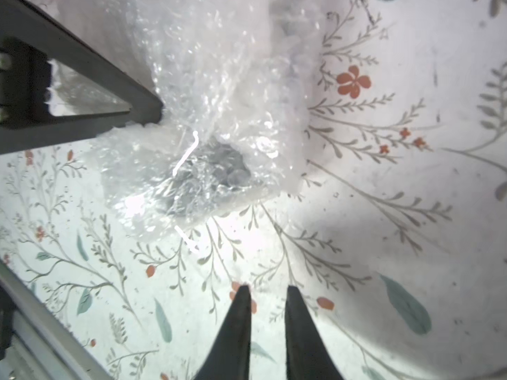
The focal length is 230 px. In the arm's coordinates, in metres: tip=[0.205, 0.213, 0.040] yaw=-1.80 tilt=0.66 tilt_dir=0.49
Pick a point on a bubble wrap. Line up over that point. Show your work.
Bubble wrap: pixel (209, 30)
Going straight down, the gripper lands at: (295, 273)
Error right in the picture: about -0.022 m
Error up in the picture: about 0.103 m
Picture right, in the arm's axes = (cos(yaw), sin(yaw)) = (cos(-1.80), sin(-1.80)) = (-0.227, -0.974)
Picture up, in the arm's axes = (-sin(yaw), cos(yaw)) = (0.974, -0.227)
Move = error right * picture right + error up * picture up = -0.022 * (-0.227, -0.974) + 0.103 * (0.974, -0.227) = (0.105, -0.002) m
New position = tip + move = (0.205, 0.213) + (0.105, -0.002) = (0.310, 0.211) m
Distance to move = sqrt(0.105^2 + (-0.002)^2) = 0.105 m
Lined up before moving (within 0.02 m)? 0.105 >= 0.02, so no
